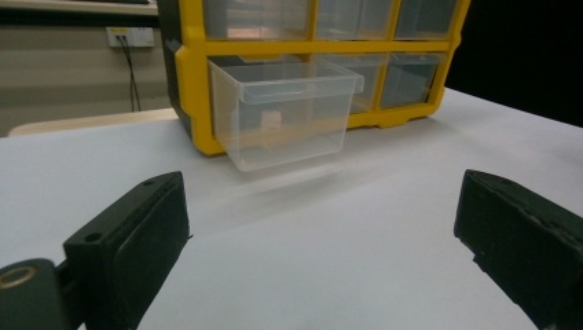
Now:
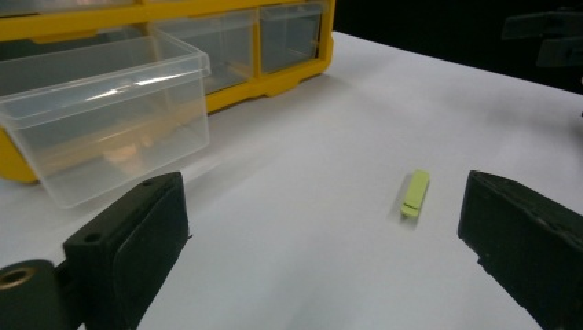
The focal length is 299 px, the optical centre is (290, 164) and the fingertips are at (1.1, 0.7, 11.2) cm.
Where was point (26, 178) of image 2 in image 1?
[211, 150]
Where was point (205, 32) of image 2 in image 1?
[346, 66]
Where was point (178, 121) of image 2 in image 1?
[314, 131]
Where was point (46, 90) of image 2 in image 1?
[264, 82]
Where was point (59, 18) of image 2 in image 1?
[260, 44]
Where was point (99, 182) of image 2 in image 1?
[262, 160]
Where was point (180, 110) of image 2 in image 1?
[318, 123]
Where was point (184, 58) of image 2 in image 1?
[346, 77]
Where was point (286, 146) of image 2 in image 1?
[398, 166]
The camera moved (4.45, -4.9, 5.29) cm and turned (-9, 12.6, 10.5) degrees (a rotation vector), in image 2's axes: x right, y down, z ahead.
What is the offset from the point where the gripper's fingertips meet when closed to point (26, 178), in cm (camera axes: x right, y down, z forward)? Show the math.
In image 1: (211, 150)
Lens distortion: small
With the camera's turn undone = (211, 150) rotated by (9, -12.6, -10.5) degrees = (127, 122)
Shift in x = 127 − 26 = 101 px
Pixels from centre = 127 − 290 = -163 px
Depth = (focal length × move right − pixels from centre × move ahead) ÷ shift = (299 × 4.45 − (-163) × 5.29) ÷ 101 = (1330.55 − (-862.27)) ÷ 101 = 2192.82 ÷ 101 = 21.7 cm
Right of the camera ≈ -19.4 cm
Down from the camera ≈ 1.0 cm
Offset = (right, down, depth) − fingertips = (-19.4, 1.0, 21.7) − (1.1, 0.7, 11.2) = (-20.5, 0.3, 10.5) cm
If I closed now, would that point be between the fingertips? no
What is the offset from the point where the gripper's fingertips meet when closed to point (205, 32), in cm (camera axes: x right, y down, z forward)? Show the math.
In image 1: (346, 66)
Lens distortion: small
With the camera's turn undone = (346, 66) rotated by (9, -12.6, -10.5) degrees = (257, 9)
Shift in x = 257 − 205 = 52 px
Pixels from centre = 257 − 290 = -33 px
Depth = (focal length × move right − pixels from centre × move ahead) ÷ shift = (299 × 4.45 − (-33) × 5.29) ÷ 52 = (1330.55 − (-174.57)) ÷ 52 = 1505.12 ÷ 52 = 28.9 cm
Right of the camera = (x − centre x) × depth ÷ focal length = (205 − 290) × 28.9 ÷ 299 = -8.2 cm
Down from the camera = (y − centre y) × depth ÷ focal length = (32 − 164) × 28.9 ÷ 299 = -12.8 cm
Offset = (right, down, depth) − fingertips = (-8.2, -12.8, 28.9) − (1.1, 0.7, 11.2) = (-9.3, -13.5, 17.7) cm
If I closed now, would that point be between the fingertips? no
